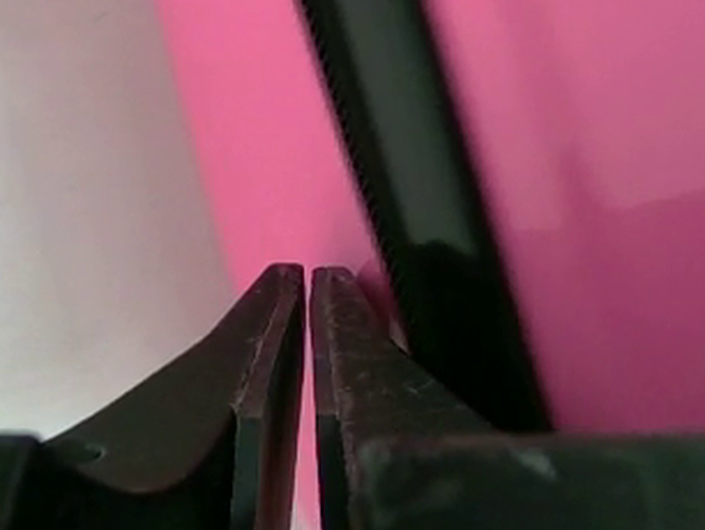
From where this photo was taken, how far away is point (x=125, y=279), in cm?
approx. 21 centimetres

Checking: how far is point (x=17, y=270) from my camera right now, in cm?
approx. 19 centimetres

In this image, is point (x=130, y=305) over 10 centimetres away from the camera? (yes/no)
yes

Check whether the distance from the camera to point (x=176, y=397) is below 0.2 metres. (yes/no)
yes

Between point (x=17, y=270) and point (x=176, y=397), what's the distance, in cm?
approx. 12 centimetres

